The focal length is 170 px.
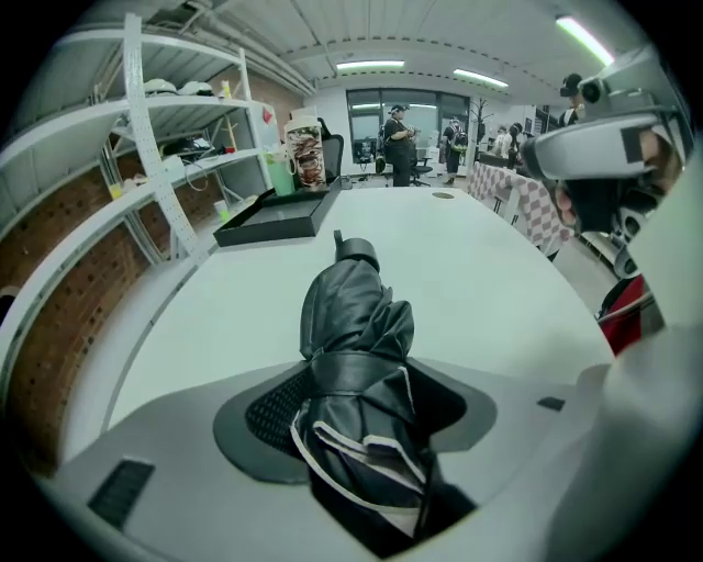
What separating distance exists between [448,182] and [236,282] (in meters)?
4.642

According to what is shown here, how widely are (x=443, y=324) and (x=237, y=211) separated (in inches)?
57.55

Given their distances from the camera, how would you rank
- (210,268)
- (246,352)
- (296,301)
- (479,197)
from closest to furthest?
1. (246,352)
2. (296,301)
3. (210,268)
4. (479,197)

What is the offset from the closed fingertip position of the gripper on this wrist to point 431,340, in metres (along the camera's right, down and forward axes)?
(0.054, -0.003, 0.012)

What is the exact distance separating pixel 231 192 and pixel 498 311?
2073 mm

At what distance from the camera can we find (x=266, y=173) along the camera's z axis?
4.103 ft

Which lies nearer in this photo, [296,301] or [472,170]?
[296,301]

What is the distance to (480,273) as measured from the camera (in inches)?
6.69

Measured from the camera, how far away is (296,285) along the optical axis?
184 mm

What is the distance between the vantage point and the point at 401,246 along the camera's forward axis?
0.730 ft

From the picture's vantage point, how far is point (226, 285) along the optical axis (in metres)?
0.197

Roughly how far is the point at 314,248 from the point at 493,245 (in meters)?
0.276

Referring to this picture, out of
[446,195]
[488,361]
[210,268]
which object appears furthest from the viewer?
[446,195]

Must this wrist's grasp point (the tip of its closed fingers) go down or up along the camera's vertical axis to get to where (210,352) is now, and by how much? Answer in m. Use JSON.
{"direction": "down", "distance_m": 0.021}

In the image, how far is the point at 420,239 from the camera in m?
0.232

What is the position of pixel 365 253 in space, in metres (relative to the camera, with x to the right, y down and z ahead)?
(0.009, -0.020, 0.131)

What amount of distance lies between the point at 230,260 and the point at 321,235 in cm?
16.4

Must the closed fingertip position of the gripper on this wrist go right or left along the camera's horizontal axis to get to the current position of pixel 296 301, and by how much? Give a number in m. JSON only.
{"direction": "left", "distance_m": 0.069}

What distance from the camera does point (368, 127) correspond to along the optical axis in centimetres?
356.1

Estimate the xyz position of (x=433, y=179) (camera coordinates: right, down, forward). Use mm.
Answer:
(2056, -2574, 3695)

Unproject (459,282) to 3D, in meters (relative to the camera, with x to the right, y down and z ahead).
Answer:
(0.115, 0.005, 0.163)

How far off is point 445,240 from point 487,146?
5.571 meters

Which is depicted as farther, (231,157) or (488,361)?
(231,157)

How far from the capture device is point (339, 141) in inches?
42.63

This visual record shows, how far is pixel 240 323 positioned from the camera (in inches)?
5.93

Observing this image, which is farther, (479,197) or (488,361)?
(479,197)

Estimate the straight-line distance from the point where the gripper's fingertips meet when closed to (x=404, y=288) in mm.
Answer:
84
